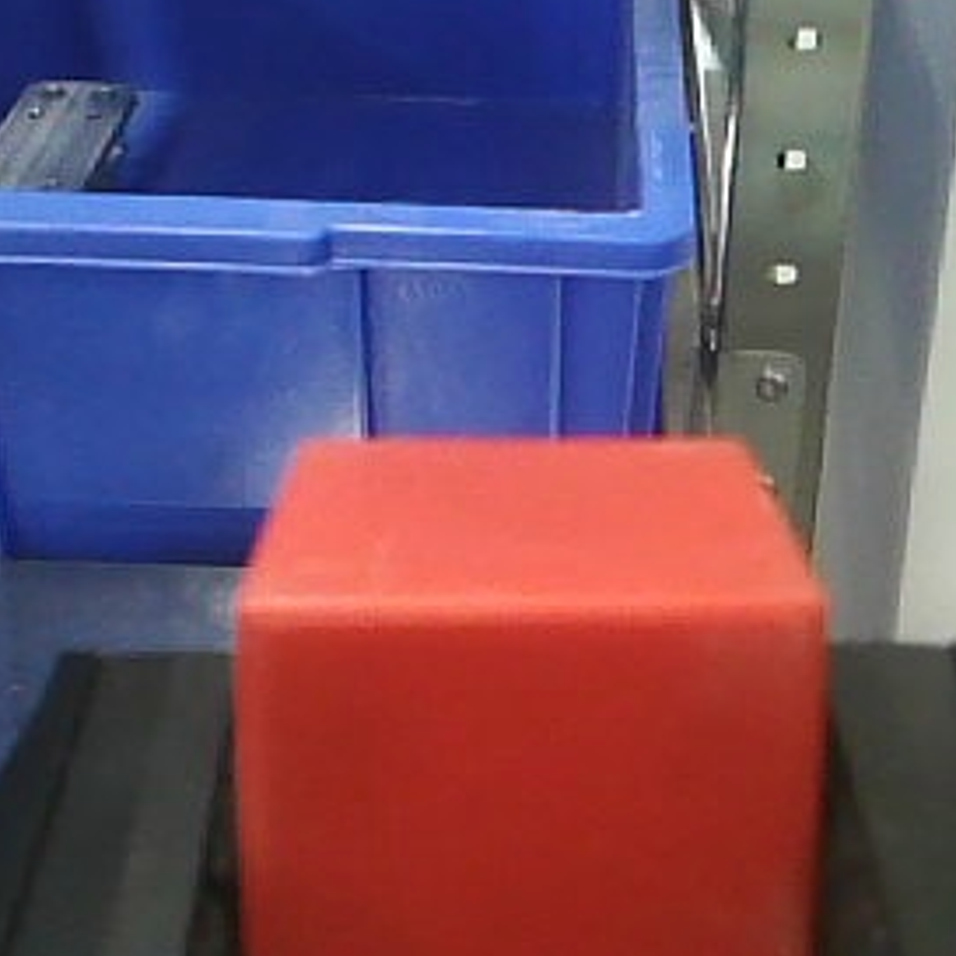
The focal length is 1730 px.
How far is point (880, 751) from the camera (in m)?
0.104
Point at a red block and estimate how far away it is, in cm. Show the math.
Position in the image: (534, 702)
Edge pixels: (239, 787), (821, 787)
Size in pixels = 821 - 239 = 582 px
Real size ≈ 3.4 cm
Depth = focal length · real size / size in pixels = 1730 · 3.4 / 582 = 10.1 cm
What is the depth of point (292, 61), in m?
0.967
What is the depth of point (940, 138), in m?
0.761
